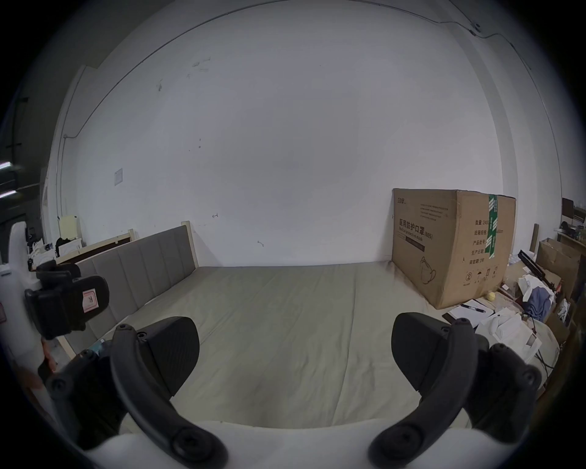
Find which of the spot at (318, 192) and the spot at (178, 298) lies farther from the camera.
spot at (318, 192)

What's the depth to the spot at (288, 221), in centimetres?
113.4

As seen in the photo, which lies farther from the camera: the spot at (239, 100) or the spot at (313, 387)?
spot at (239, 100)

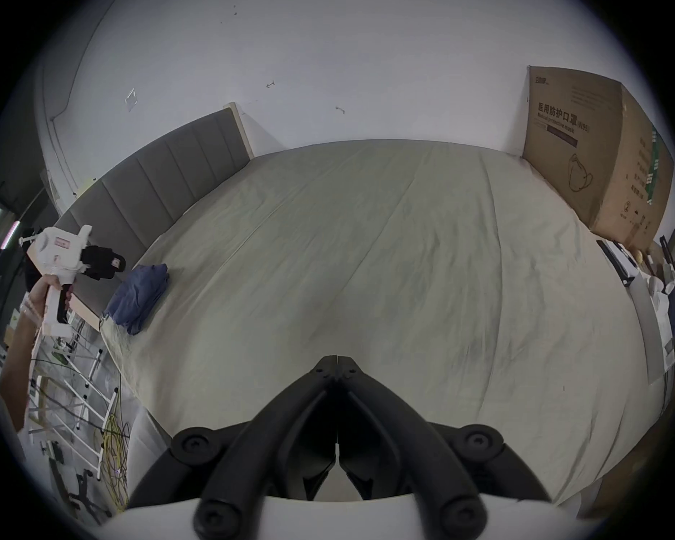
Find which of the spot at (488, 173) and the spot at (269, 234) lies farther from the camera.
spot at (488, 173)

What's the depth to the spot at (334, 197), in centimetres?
48.2

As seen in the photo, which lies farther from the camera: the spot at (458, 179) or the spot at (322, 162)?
spot at (322, 162)

